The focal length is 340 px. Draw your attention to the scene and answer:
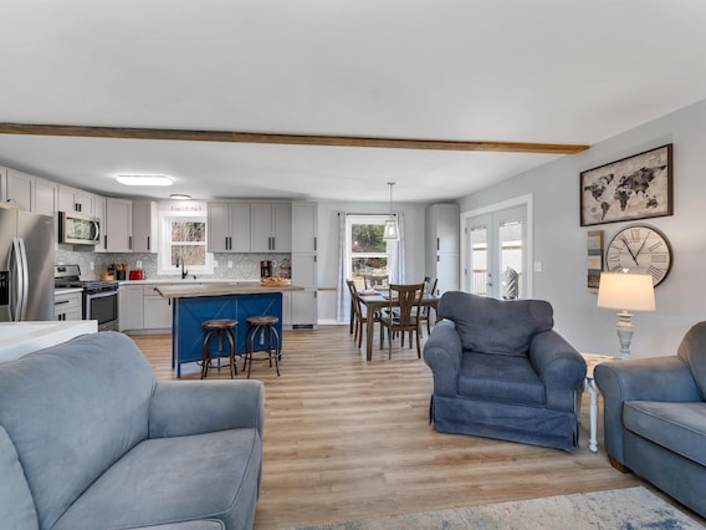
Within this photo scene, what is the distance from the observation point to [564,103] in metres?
2.54

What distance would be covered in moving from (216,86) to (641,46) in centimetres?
251

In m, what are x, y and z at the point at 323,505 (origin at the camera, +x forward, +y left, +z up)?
(1.76, 0.15, -1.24)

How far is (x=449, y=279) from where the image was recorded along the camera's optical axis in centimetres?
625

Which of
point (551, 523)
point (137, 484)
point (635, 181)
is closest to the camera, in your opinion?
point (137, 484)

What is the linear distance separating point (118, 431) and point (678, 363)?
300cm

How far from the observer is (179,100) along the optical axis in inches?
96.6

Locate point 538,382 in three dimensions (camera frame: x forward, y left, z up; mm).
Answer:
(2322, -1260, -797)

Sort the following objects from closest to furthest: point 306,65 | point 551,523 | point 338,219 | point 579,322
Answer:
point 551,523, point 306,65, point 579,322, point 338,219

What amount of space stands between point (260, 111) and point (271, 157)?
1.11 metres

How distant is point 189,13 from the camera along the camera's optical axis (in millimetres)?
1592

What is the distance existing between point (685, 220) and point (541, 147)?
134 cm

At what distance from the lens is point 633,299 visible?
7.83 feet

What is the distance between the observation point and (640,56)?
77.1 inches

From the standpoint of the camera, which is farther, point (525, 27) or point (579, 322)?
point (579, 322)

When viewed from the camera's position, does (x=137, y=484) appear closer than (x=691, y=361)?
Yes

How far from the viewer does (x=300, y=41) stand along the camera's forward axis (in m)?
1.80

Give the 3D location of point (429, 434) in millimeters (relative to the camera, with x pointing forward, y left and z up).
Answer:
(2450, -548, -1217)

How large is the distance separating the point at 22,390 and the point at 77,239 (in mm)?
4805

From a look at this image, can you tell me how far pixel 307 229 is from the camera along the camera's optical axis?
20.1 ft

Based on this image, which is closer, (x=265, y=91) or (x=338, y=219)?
(x=265, y=91)

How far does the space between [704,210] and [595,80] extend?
130 centimetres

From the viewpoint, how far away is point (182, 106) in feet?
8.36
